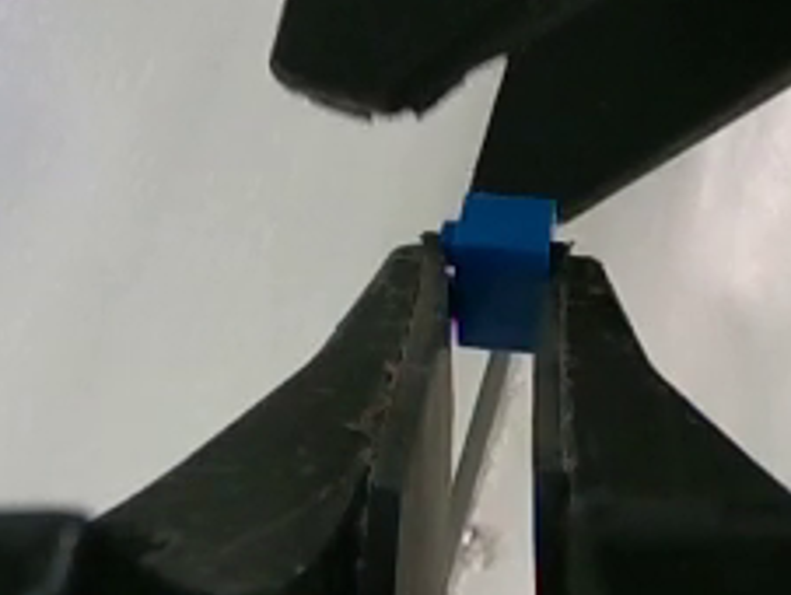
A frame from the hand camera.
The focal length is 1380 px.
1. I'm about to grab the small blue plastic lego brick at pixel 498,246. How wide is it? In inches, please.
About 0.4in.
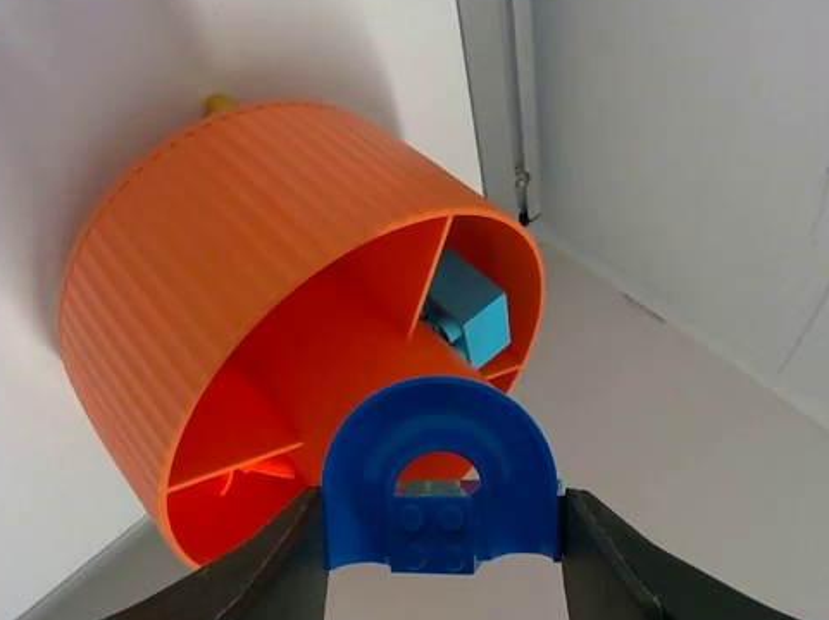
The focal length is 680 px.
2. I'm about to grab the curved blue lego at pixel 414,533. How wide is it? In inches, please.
About 1.8in.
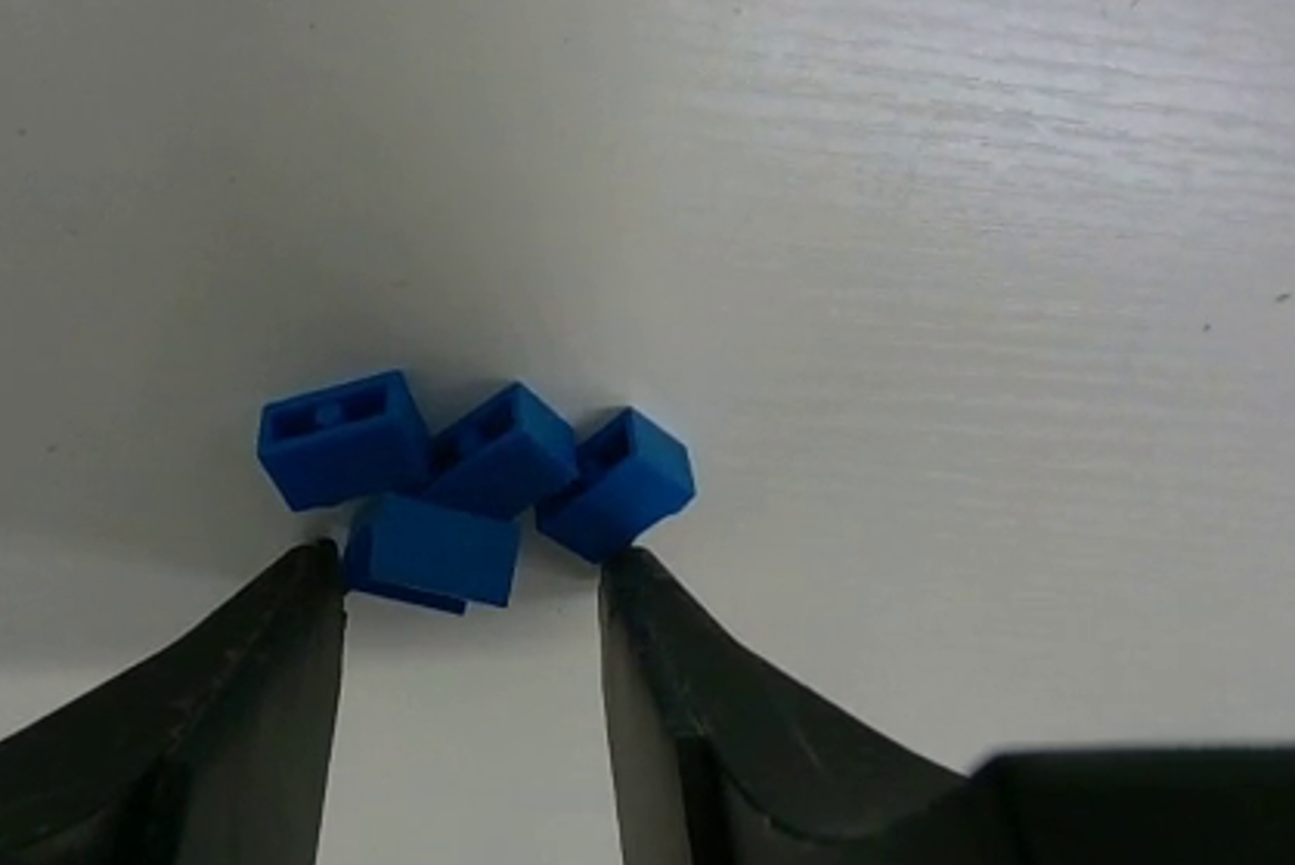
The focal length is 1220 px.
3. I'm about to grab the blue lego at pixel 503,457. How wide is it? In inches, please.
About 0.6in.
